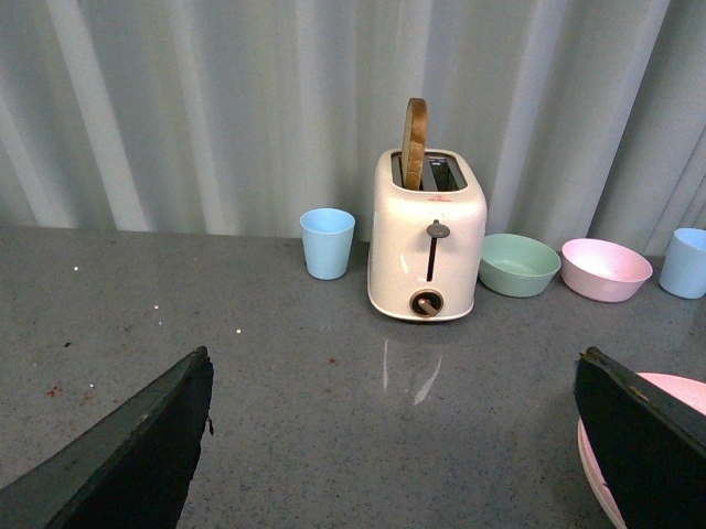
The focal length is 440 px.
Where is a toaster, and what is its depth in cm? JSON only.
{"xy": [430, 228], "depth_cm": 46.5}
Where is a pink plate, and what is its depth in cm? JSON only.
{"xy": [690, 391], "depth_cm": 44.3}
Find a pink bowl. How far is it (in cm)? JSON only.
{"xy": [597, 278], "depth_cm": 61.0}
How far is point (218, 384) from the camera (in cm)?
46.8
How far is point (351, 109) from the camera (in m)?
0.662
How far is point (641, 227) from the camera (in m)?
0.702
